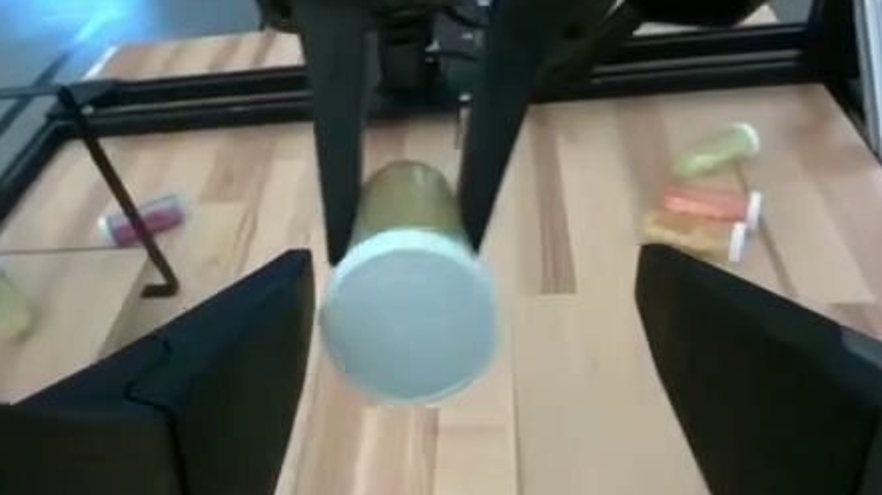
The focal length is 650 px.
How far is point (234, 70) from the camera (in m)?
0.719
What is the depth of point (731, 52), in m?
0.586
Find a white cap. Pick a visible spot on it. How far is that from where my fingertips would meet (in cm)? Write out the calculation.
Where the fingertips would meet: pixel (475, 277), depth: about 11.0 cm
White cap: pixel (412, 300), depth: about 9.4 cm
Forward = object depth - fingertip depth = 9.4 - 11.0 = -1.6 cm
Right of the fingertips: about -1.1 cm
Down from the fingertips: about 0.1 cm
Distance = sqrt(forward^2 + right^2 + down^2) = sqrt((-1.6)^2 + (-1.1)^2 + 0.1^2) = 1.9 cm
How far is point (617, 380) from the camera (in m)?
0.374
